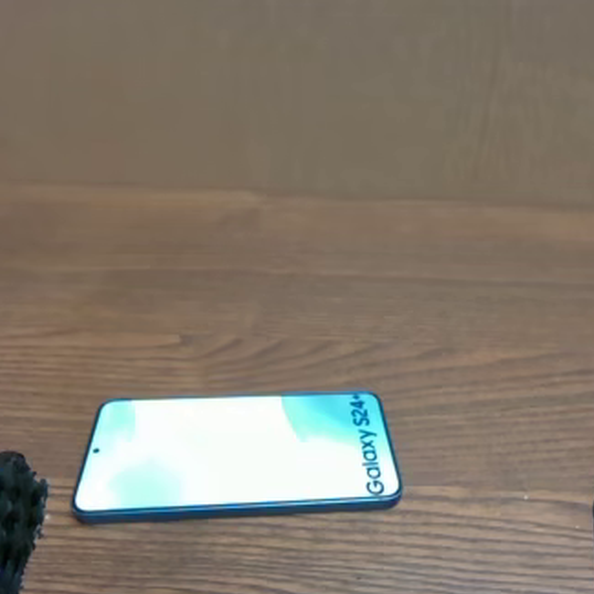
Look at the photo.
which way does the plain tan board seen at (401, 70) move in the image to get to the phone, up or down? Answer: down
Is the plain tan board seen at (401, 70) to the left or right of the phone in the image? Answer: right
In camera depth, does carrying the plain tan board seen at (401, 70) to the phone take it farther from the lens or closer to the lens? Answer: closer
